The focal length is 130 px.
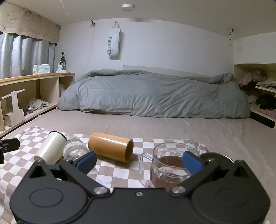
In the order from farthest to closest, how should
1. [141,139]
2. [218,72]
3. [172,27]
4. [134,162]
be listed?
[218,72]
[172,27]
[141,139]
[134,162]

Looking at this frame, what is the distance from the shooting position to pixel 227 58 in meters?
1.31

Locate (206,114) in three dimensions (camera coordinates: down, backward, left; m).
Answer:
(0.020, -1.057, -0.600)

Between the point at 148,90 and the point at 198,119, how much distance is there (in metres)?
0.49

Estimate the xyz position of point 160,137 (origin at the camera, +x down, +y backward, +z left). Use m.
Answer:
(0.141, -0.706, -0.123)

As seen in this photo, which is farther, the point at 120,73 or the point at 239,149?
the point at 120,73

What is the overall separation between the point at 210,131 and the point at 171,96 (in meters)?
0.46

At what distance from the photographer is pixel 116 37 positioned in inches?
47.26

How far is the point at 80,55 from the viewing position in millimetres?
1332

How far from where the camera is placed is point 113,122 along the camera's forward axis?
2.927 ft

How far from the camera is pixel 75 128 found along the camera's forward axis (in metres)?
0.75

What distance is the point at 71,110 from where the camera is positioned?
1.04 m

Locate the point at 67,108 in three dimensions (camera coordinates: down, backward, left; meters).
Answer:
(-0.034, -1.021, 0.595)

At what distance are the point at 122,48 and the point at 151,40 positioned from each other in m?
0.32

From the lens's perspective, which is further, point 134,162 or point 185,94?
point 185,94

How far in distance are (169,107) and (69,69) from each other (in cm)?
120.2

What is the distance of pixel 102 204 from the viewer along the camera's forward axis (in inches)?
1.79

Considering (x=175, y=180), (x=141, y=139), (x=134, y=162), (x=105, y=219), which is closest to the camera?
(x=105, y=219)

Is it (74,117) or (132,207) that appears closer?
(132,207)

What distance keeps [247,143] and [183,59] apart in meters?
1.09

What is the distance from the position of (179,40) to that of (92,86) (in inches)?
41.05

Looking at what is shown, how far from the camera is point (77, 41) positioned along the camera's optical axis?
128.5cm

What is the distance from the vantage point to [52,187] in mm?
50
